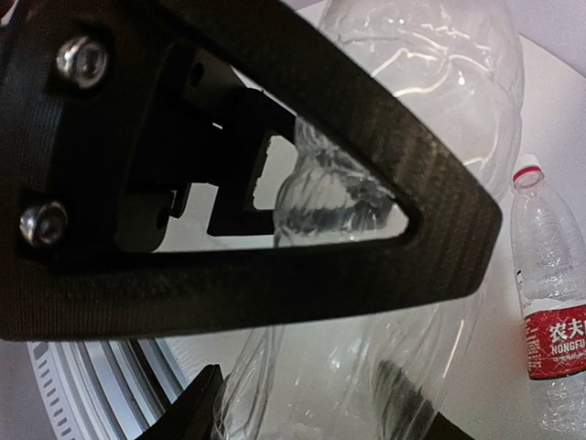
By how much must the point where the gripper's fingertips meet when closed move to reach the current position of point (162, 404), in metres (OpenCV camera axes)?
(-0.110, 0.101, 0.118)

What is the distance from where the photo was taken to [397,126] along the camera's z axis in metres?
0.04

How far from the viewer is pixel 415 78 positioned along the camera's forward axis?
0.19 metres

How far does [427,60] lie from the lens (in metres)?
0.19

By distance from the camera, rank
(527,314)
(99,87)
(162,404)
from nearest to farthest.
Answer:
(99,87) < (527,314) < (162,404)

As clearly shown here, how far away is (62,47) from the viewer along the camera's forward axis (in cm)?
2.7

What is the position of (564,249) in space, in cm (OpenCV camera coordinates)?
(20.8, 2.4, 17.7)

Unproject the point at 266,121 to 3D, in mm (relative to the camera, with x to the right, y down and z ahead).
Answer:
(-12, -41, 128)

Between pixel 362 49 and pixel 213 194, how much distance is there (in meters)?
0.19

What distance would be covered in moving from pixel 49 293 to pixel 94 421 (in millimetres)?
285

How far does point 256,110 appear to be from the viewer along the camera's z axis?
0.422 ft

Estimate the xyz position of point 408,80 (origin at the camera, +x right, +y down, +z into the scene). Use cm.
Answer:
(7.7, -9.4, 18.8)

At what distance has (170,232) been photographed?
289mm

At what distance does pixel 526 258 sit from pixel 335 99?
0.24 m

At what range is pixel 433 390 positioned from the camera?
0.19 meters

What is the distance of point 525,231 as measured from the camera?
0.690 ft

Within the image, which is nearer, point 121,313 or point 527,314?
point 121,313

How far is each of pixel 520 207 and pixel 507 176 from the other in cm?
5.5

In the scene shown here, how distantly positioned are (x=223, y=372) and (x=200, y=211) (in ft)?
0.50

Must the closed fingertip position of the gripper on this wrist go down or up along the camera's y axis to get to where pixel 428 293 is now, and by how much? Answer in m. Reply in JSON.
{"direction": "up", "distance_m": 0.041}

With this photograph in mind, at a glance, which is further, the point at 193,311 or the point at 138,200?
the point at 138,200

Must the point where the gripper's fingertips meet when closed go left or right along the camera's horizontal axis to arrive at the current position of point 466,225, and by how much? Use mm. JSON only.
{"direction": "right", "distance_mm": 26}

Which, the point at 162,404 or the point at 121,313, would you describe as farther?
the point at 162,404

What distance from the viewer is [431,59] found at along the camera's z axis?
0.19 metres

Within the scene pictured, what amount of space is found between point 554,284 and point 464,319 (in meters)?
0.08

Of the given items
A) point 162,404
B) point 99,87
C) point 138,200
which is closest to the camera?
point 99,87

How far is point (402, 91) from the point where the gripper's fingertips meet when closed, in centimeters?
17.9
